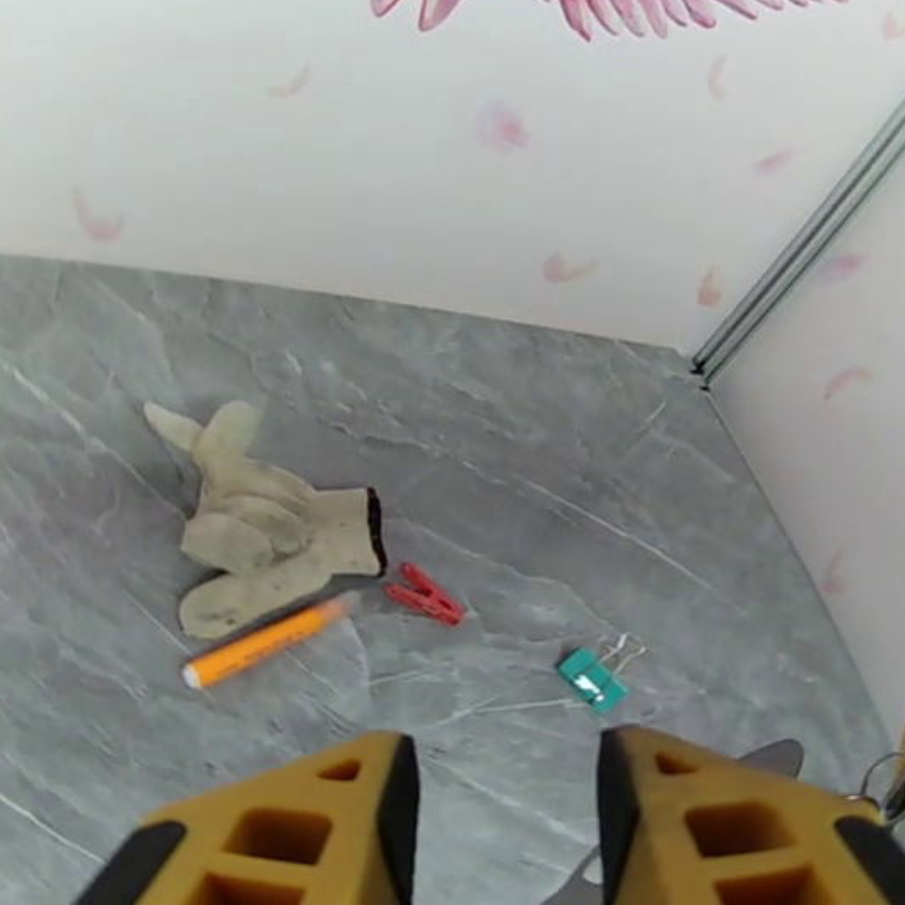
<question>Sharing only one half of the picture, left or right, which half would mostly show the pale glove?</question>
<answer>left</answer>
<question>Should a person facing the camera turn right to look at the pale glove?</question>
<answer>yes</answer>
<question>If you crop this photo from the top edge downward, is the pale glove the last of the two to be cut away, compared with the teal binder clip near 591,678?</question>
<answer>no</answer>
